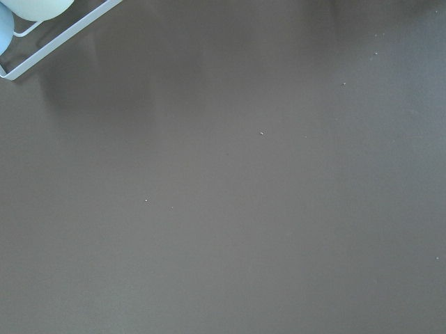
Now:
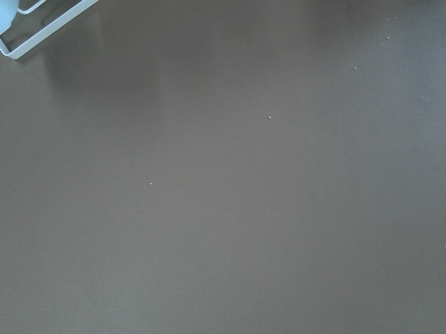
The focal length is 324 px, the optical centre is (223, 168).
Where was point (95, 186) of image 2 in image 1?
[92, 204]
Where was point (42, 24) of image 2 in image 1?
[37, 46]
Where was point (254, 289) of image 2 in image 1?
[249, 302]
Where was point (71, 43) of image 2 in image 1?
[66, 64]
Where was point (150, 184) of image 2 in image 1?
[146, 200]
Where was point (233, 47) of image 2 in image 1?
[224, 65]
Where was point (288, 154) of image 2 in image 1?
[281, 168]
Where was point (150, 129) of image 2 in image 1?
[144, 146]
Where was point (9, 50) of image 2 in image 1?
[6, 72]
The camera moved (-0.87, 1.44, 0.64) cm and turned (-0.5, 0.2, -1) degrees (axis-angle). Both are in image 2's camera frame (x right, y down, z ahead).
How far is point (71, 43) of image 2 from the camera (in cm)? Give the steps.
In image 1: (66, 64)
Lens distortion: small
Corrected for the turn = (66, 64) rotated by (0.5, -0.2, 1) degrees = (66, 58)
Shift in y = 58 − 43 = 15 px
Pixels from centre = 58 − 168 = -110 px
Depth = (focal length × move down − pixels from centre × move ahead) / shift = (324 × 1.44 − (-110) × 0.64) / 15 = (466.56 − (-70.4)) / 15 = 536.96 / 15 = 35.8 cm
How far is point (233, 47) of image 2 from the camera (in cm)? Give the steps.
In image 1: (224, 65)
Lens distortion: small
Corrected for the turn = (224, 65) rotated by (0.5, -0.2, 1) degrees = (225, 62)
Shift in y = 62 − 47 = 15 px
Pixels from centre = 62 − 168 = -106 px
Depth = (focal length × move down − pixels from centre × move ahead) / shift = (324 × 1.44 − (-106) × 0.64) / 15 = (466.56 − (-67.84)) / 15 = 534.4 / 15 = 35.6 cm
